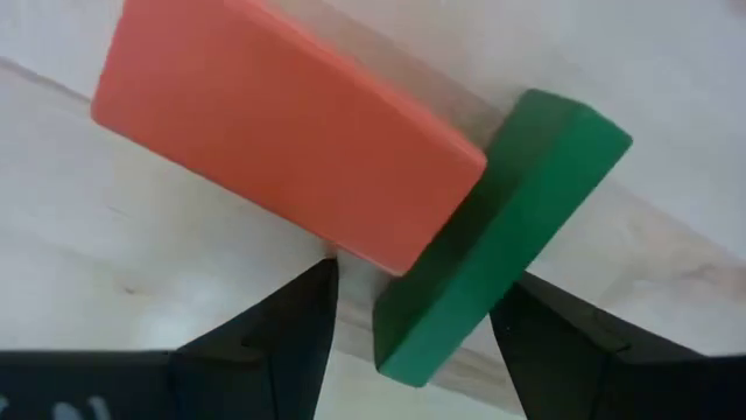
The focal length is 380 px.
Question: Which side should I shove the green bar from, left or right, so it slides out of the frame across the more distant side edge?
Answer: Right.

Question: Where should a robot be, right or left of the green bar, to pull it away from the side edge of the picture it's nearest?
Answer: Left.

